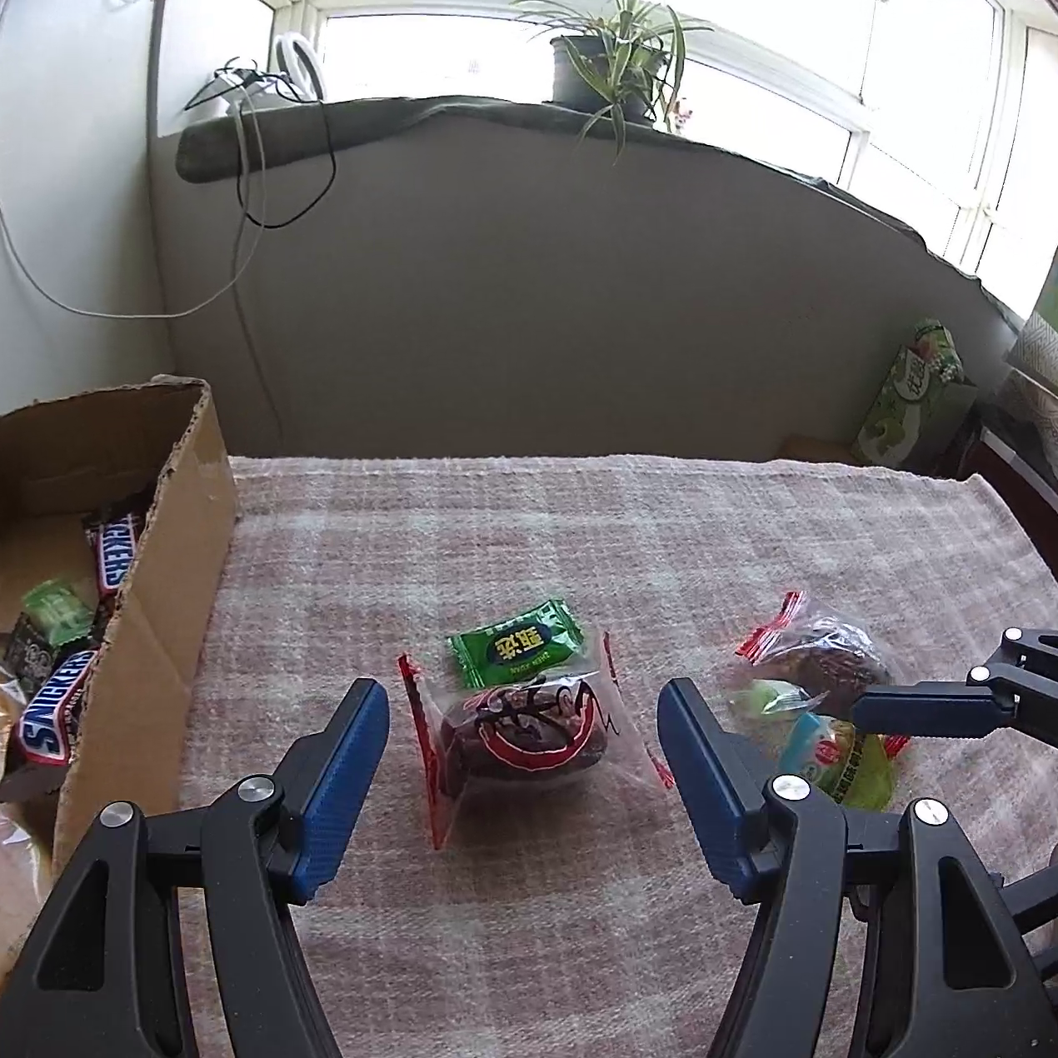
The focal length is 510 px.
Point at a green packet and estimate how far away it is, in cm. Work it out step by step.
Position in the image: (535, 641)
Opposite edges: (459, 667), (577, 624)
Apparent size = √((577 − 459)² + (667 − 624)²) = 126 px
Actual size ≈ 4.5 cm
Distance from the camera = focal length × actual size ÷ apparent size = 510 × 4.5 ÷ 126 = 18.2 cm
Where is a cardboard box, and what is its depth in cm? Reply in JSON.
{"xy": [147, 434], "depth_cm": 17.2}
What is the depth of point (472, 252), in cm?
51.0
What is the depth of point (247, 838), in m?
0.061
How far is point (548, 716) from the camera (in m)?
0.129
